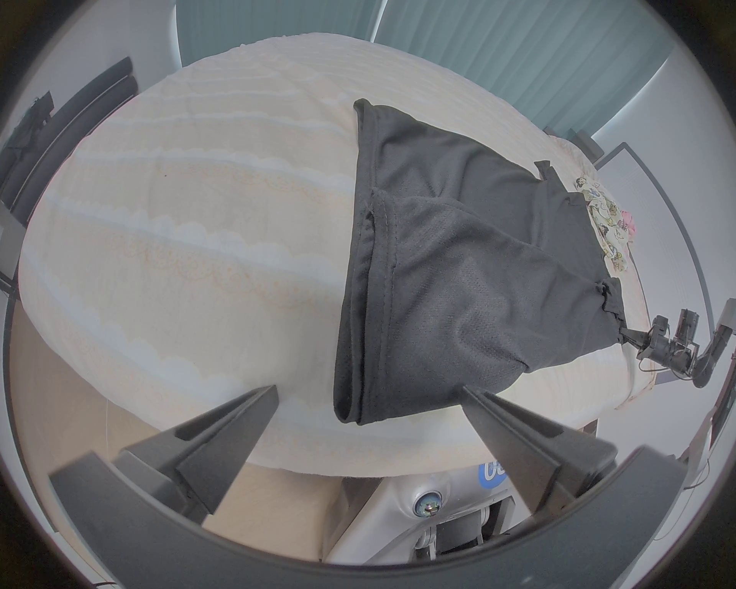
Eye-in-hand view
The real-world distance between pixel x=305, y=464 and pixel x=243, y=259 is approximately 0.118 m.
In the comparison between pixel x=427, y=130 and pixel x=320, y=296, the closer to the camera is pixel x=320, y=296.
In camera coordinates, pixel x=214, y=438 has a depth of 0.045 m.
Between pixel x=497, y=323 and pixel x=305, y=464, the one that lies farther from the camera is pixel x=497, y=323.
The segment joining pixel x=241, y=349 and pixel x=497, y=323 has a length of 0.157 m.
